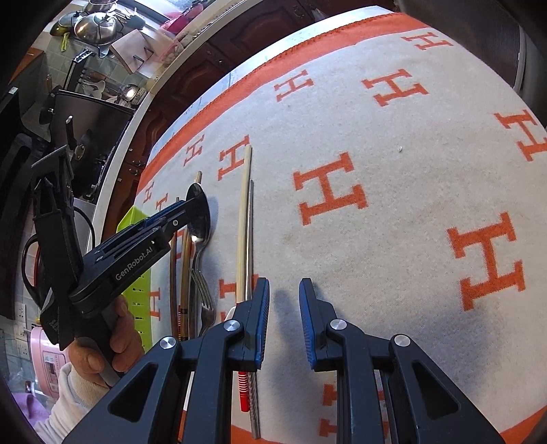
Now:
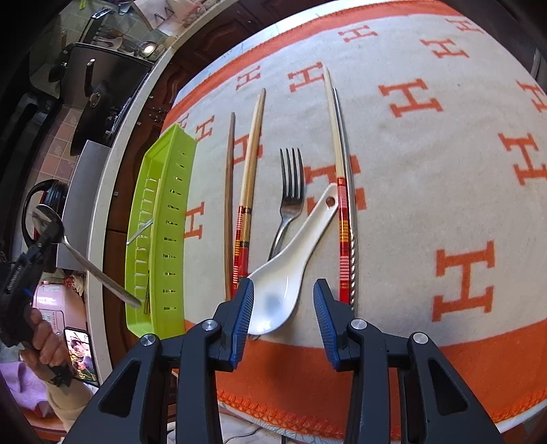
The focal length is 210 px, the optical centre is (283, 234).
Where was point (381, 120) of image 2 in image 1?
[287, 228]
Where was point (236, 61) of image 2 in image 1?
[190, 123]
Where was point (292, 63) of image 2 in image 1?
[225, 136]
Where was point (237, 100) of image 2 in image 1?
[183, 179]
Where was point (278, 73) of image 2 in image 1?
[213, 150]
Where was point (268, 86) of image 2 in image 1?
[204, 168]
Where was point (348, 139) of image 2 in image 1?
[253, 253]
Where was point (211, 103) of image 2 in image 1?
[167, 176]
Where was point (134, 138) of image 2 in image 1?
[116, 195]
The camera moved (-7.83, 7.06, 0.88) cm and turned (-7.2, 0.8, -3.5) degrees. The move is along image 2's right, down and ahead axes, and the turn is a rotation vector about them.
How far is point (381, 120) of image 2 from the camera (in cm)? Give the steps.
Match in image 1: (287, 228)
Lens distortion: too large to triangulate
Depth ≈ 13.9 cm
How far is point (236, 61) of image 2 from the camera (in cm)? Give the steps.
Match in image 1: (190, 123)
Lens distortion: too large to triangulate
Depth ≈ 29.6 cm
